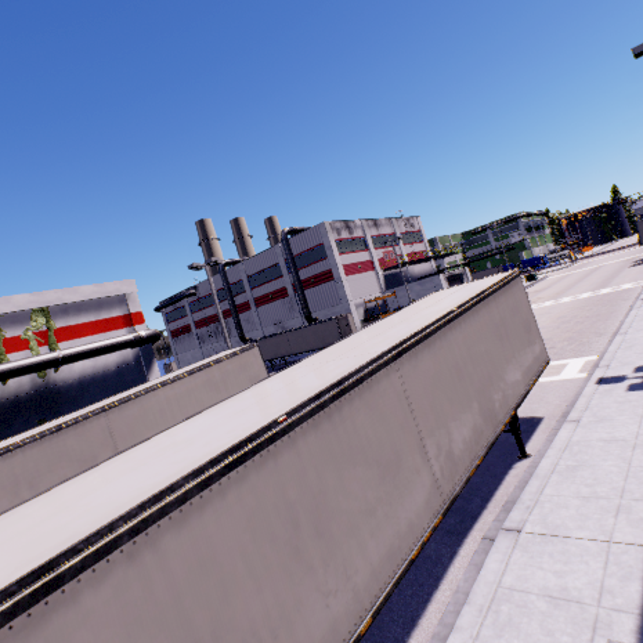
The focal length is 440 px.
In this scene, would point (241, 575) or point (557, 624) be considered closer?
point (241, 575)

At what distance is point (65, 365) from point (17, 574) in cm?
2810

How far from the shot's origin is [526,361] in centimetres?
1193

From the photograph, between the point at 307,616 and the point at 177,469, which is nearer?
the point at 177,469

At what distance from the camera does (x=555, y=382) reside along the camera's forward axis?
53.2ft

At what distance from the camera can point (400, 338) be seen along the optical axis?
8207mm

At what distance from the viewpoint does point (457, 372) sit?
8963mm

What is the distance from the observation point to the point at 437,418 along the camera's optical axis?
8.04 m

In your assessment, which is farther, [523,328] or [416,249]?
[416,249]

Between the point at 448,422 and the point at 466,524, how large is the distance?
219 centimetres

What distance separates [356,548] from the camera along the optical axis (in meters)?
5.85

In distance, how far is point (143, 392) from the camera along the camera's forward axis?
16390 millimetres

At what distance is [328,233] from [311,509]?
4890 centimetres

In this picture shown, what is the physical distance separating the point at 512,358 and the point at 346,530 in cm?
721

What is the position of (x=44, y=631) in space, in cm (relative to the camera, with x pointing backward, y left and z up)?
(-327, 205, -228)

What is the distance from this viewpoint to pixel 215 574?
4352 mm

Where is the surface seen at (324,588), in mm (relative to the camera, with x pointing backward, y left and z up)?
(-5330, -14, -3091)

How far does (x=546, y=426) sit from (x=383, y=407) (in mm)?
7710

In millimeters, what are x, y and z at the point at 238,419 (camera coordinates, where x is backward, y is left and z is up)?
(-6064, 1148, -1335)

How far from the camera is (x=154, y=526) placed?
4.01 metres

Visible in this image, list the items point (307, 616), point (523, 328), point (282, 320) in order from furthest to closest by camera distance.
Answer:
point (282, 320), point (523, 328), point (307, 616)

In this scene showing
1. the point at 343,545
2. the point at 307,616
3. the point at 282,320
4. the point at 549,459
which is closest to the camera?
the point at 307,616

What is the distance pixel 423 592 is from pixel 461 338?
15.2 ft
